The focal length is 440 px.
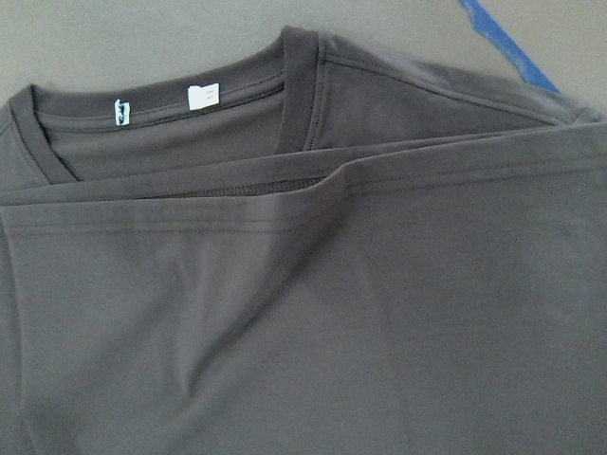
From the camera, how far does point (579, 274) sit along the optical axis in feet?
0.759

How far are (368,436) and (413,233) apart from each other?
124mm

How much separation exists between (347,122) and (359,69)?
2.9 centimetres

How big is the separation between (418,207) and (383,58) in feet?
0.270

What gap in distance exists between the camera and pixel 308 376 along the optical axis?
0.264 metres

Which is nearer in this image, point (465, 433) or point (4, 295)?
point (465, 433)

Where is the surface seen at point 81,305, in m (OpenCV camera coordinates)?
(-0.151, 0.054, 0.295)

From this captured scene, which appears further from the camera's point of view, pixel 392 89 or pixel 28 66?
pixel 28 66

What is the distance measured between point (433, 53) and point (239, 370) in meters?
0.215

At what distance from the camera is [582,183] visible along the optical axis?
0.225 meters

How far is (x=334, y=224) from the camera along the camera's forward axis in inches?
9.92

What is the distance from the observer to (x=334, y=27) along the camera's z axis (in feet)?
0.780

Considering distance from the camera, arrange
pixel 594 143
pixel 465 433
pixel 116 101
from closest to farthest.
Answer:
pixel 594 143
pixel 465 433
pixel 116 101

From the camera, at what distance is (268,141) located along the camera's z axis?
0.254 m

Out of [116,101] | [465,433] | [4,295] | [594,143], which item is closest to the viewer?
[594,143]

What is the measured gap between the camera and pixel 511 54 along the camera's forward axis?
221mm

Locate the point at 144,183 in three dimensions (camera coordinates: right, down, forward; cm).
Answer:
(-10.0, -2.7, 27.4)

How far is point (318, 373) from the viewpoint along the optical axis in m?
0.263

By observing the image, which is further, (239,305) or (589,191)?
(239,305)

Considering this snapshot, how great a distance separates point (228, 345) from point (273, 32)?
18.8 cm

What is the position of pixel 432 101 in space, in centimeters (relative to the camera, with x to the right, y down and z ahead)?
(6.8, -6.6, 23.4)

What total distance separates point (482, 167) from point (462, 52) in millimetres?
60

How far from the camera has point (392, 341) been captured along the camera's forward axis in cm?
25.4
